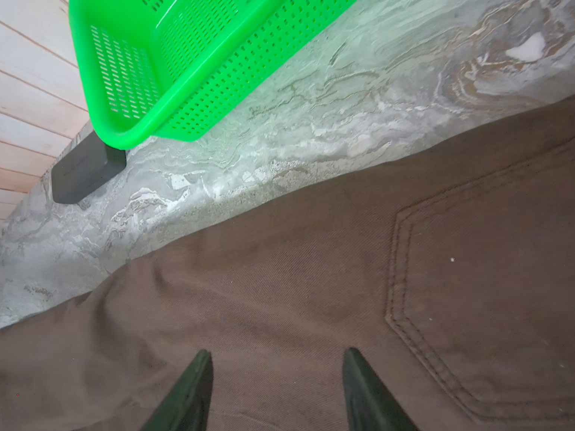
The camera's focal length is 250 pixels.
Operator: If the gripper is at the image centre, which way, left or right, must it move in the image to get away from the stitched pocket?
Robot: left
Operator: If this photo were rotated a quarter turn clockwise, which part would the stitched pocket end up in, top or bottom?
Robot: bottom
Operator: For someone facing the lens head-on, which arm, right or left, could reach the basket at pixel x=174, y=59 without crossing their body?
Robot: right
Operator: If a printed copy of the photo were rotated by 180 degrees once, where would the basket at pixel x=174, y=59 be, left or right?
Robot: right
